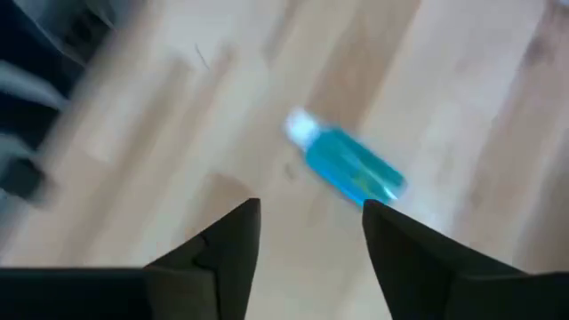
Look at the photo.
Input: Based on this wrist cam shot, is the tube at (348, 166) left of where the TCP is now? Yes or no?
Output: no
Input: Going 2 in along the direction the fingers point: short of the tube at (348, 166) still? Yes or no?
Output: yes
